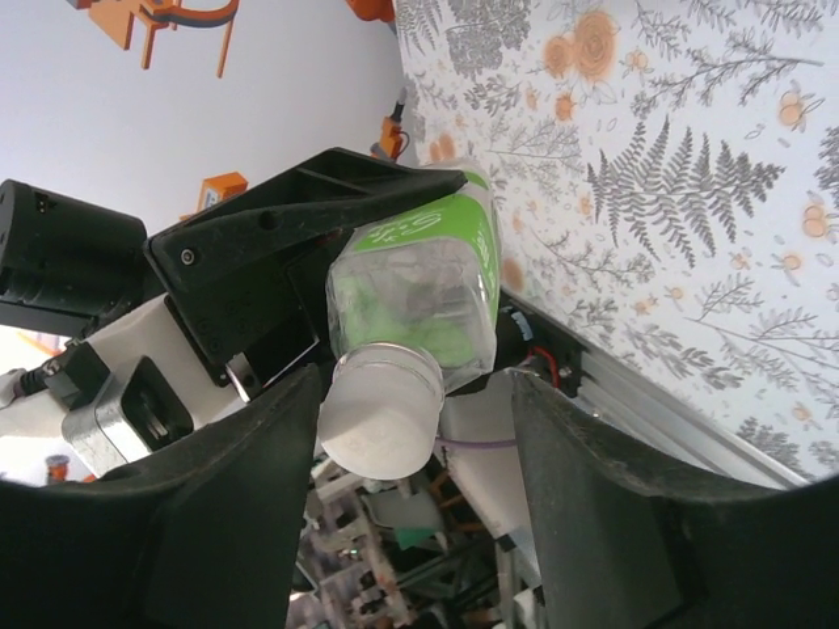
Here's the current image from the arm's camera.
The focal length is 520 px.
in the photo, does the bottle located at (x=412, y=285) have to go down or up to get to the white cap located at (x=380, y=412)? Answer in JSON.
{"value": "down"}
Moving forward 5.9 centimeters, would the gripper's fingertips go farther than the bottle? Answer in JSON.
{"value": true}
